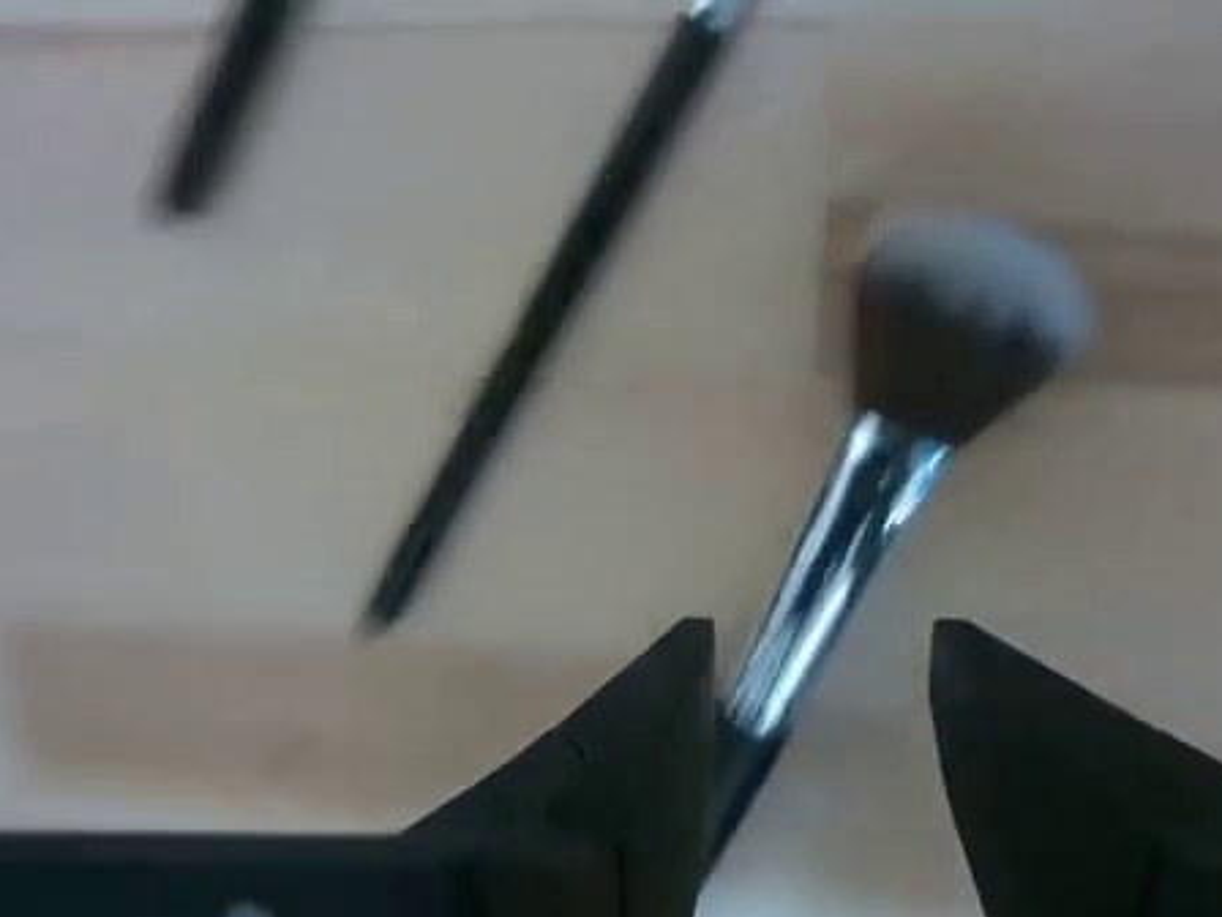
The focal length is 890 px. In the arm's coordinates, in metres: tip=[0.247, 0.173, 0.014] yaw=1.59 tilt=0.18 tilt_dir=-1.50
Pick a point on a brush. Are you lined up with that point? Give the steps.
Brush: pixel (969, 312)
Where the gripper would land: (842, 554)
Error right in the picture ≈ 0.015 m
Error up in the picture ≈ 0.037 m
Picture right, in the arm's axes = (cos(yaw), sin(yaw)) = (cos(1.59), sin(1.59)) = (-0.019, 1.000)
Picture up, in the arm's axes = (-sin(yaw), cos(yaw)) = (-1.000, -0.019)
Move = error right * picture right + error up * picture up = 0.015 * (-0.019, 1.000) + 0.037 * (-1.000, -0.019) = (-0.037, 0.014) m
Goal = tip + move = (0.247, 0.173) + (-0.037, 0.014) = (0.210, 0.187) m
Length of the move = sqrt((-0.037)^2 + 0.014^2) = 0.040 m
Lined up (within 0.02 m)? 0.040 >= 0.02, so no
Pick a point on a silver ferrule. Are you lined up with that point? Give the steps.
Silver ferrule: pixel (890, 462)
Where the gripper would land: (842, 554)
Error right in the picture ≈ 0.006 m
Error up in the picture ≈ 0.015 m
Picture right, in the arm's axes = (cos(yaw), sin(yaw)) = (cos(1.59), sin(1.59)) = (-0.019, 1.000)
Picture up, in the arm's axes = (-sin(yaw), cos(yaw)) = (-1.000, -0.019)
Move = error right * picture right + error up * picture up = 0.006 * (-0.019, 1.000) + 0.015 * (-1.000, -0.019) = (-0.015, 0.006) m
Goal = tip + move = (0.247, 0.173) + (-0.015, 0.006) = (0.232, 0.179) m
Length of the move = sqrt((-0.015)^2 + 0.006^2) = 0.016 m
Lined up (within 0.02 m)? 0.016 < 0.02, so yes
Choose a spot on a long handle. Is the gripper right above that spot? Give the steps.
Long handle: pixel (696, 39)
Where the gripper would land: (842, 554)
Error right in the picture ≈ -0.023 m
Error up in the picture ≈ 0.070 m
Picture right, in the arm's axes = (cos(yaw), sin(yaw)) = (cos(1.59), sin(1.59)) = (-0.019, 1.000)
Picture up, in the arm's axes = (-sin(yaw), cos(yaw)) = (-1.000, -0.019)
Move = error right * picture right + error up * picture up = -0.023 * (-0.019, 1.000) + 0.070 * (-1.000, -0.019) = (-0.070, -0.024) m
Goal = tip + move = (0.247, 0.173) + (-0.070, -0.024) = (0.177, 0.149) m
Length of the move = sqrt((-0.070)^2 + (-0.024)^2) = 0.074 m
Lined up (within 0.02 m)? 0.074 >= 0.02, so no
